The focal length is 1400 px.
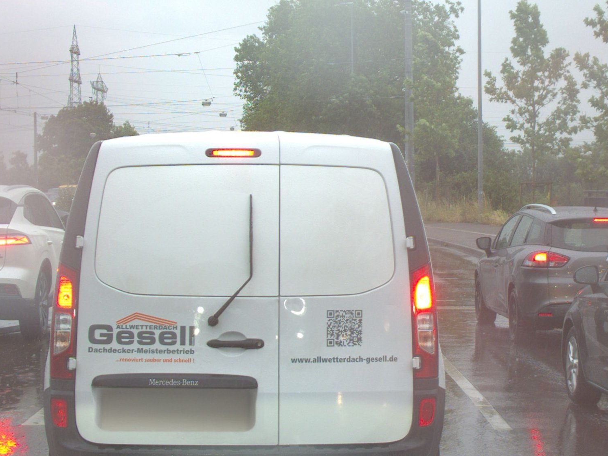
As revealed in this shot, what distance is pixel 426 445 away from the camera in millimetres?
5784

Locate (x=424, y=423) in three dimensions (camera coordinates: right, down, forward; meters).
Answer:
(0.50, 0.80, 5.72)

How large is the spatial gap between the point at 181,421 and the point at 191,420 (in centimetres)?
7

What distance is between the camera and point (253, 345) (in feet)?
18.9

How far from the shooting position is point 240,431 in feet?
18.9

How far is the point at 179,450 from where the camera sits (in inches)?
227

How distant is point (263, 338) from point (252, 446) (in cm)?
44

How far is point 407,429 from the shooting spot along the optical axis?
5789 millimetres

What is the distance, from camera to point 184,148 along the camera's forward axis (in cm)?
587

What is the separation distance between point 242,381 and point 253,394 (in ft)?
0.23

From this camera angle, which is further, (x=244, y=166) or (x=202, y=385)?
(x=244, y=166)

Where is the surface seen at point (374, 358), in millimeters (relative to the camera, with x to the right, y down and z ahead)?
(293, 539, 5802)

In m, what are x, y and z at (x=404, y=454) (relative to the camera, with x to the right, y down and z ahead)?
(0.42, 0.93, 5.77)

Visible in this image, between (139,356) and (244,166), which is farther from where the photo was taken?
(244,166)

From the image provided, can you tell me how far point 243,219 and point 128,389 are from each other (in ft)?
2.75

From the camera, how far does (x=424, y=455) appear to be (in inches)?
228

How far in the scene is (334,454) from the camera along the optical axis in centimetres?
577

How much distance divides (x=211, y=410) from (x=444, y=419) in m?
0.98

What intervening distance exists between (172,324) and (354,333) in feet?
2.46

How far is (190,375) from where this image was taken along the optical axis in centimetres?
576
